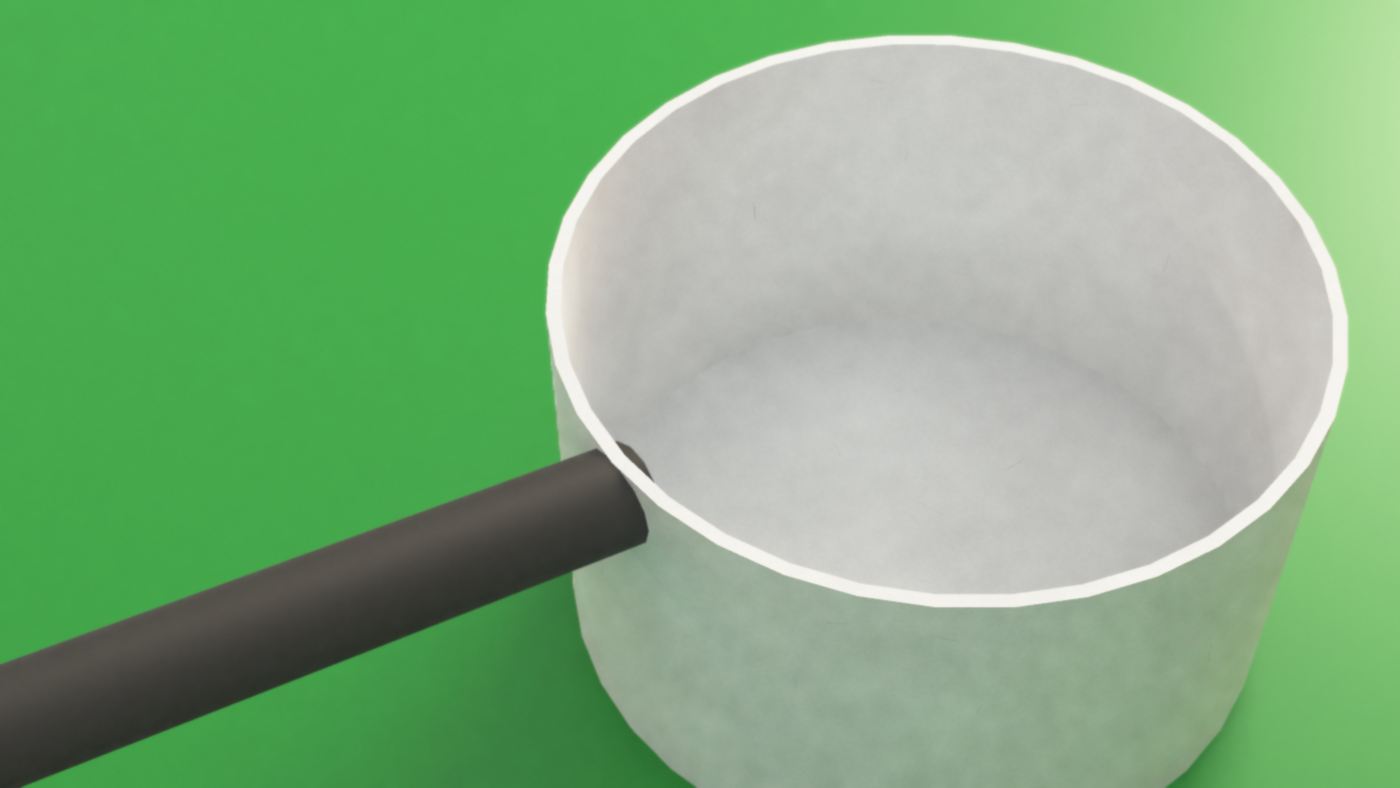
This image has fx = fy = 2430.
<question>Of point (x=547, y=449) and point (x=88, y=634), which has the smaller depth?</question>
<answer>Point (x=88, y=634) is nearer the lens.</answer>
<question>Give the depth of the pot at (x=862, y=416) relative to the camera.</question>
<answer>The camera is 61.6 cm from the pot at (x=862, y=416).</answer>
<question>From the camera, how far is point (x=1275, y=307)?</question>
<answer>55.2 cm or so.</answer>
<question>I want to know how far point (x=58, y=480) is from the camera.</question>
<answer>60.6 cm from the camera.</answer>
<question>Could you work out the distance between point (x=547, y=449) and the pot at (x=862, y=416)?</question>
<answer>Best guess: 8.0 cm.</answer>
